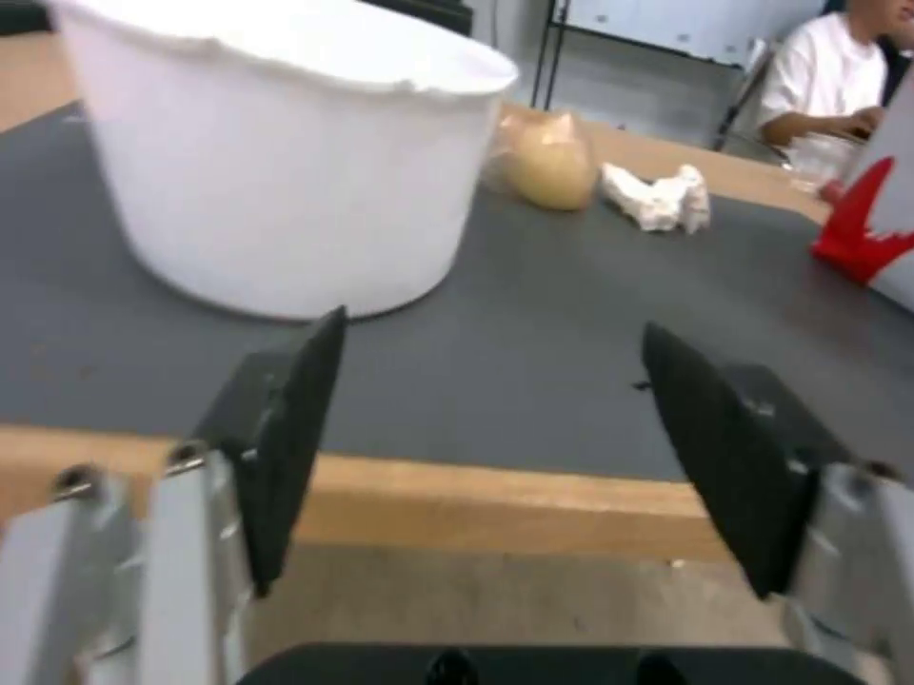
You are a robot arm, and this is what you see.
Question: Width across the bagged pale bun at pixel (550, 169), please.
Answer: 7.8 cm

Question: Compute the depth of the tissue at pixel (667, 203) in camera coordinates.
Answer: 42.4 cm

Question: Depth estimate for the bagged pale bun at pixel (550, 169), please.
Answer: 38.4 cm

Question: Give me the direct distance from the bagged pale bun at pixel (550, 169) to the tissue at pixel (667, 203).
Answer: 12.3 cm

